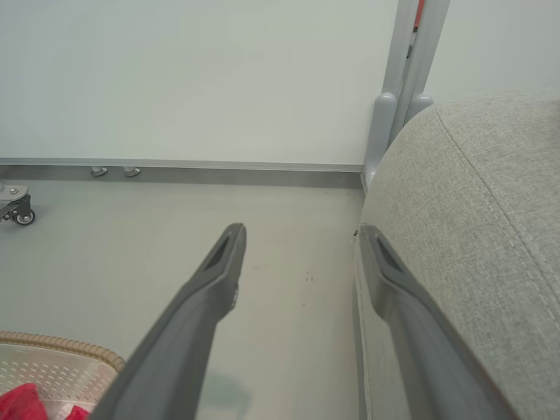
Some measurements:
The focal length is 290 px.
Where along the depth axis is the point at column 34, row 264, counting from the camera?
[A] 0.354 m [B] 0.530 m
B
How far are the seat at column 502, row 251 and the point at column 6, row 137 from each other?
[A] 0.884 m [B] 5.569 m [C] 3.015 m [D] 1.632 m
A
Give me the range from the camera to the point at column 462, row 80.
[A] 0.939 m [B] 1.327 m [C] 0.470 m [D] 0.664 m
C
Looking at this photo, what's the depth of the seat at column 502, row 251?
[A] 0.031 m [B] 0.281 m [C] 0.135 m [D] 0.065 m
C
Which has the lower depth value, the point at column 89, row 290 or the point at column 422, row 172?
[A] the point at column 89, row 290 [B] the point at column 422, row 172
B
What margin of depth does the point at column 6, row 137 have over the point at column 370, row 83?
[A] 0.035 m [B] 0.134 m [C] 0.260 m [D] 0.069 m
B
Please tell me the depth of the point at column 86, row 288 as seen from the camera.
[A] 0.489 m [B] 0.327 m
A
